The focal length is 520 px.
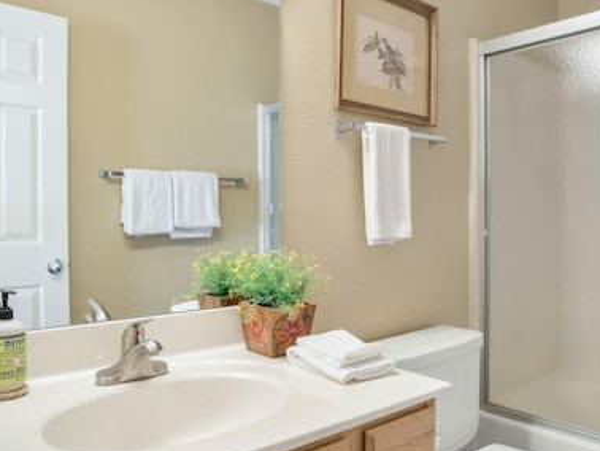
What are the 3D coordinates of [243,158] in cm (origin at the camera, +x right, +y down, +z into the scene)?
(-15, -18, 140)

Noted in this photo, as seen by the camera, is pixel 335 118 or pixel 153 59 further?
pixel 335 118

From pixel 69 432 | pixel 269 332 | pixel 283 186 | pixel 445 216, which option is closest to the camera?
pixel 69 432

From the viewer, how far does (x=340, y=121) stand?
1.58m

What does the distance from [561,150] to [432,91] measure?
27.7 inches

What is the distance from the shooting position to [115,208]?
1.20 metres

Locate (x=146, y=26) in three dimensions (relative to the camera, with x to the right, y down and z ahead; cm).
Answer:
(-36, -48, 125)

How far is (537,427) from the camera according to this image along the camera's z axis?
188cm

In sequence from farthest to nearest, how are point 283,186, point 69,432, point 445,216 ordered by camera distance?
point 445,216 > point 283,186 > point 69,432

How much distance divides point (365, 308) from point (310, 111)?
65 cm

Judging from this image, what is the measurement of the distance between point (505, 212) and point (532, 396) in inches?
29.4

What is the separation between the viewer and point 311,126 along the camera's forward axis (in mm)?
1516

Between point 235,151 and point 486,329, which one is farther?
point 486,329

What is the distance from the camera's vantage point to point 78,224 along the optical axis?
115 cm

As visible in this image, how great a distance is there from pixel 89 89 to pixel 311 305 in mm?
707

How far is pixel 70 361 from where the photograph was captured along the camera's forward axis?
3.63ft

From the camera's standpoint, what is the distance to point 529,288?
210 cm

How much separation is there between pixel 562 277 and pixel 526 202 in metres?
0.36

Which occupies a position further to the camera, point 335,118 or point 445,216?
point 445,216

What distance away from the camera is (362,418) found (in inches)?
34.5

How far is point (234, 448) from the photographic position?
74cm

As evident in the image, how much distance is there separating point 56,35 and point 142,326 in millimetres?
647

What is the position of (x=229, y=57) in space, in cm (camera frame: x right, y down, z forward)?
(-18, -44, 138)
